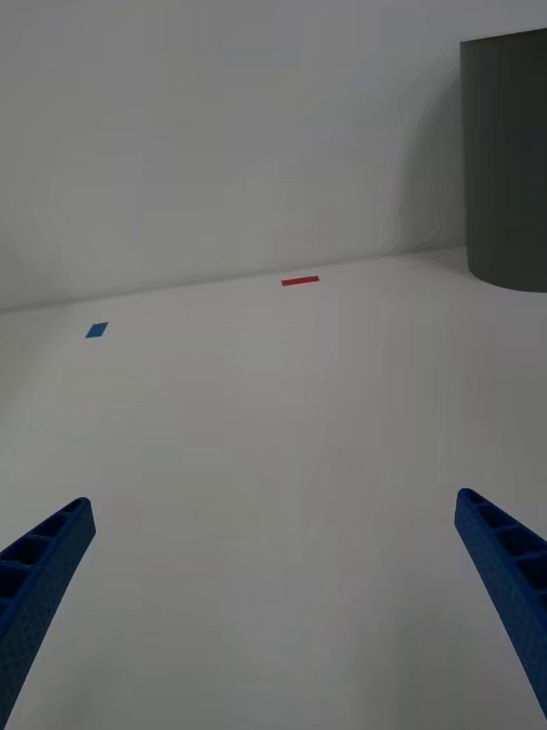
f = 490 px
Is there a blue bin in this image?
no
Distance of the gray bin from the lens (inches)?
roughly 16.7 in
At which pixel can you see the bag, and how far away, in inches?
I can't spot any bag.
